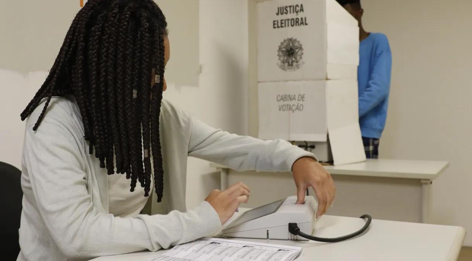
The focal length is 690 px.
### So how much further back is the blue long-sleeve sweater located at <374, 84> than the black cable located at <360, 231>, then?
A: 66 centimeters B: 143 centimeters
B: 143 centimeters

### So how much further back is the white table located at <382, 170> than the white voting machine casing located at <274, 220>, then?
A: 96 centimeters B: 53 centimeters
A: 96 centimeters

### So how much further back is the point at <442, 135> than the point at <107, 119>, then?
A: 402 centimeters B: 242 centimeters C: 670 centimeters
B: 242 centimeters

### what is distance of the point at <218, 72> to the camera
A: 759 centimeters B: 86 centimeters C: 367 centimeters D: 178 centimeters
C: 367 centimeters

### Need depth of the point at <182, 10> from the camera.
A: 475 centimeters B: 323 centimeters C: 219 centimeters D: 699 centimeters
B: 323 centimeters

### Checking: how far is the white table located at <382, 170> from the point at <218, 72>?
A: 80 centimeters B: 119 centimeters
B: 119 centimeters

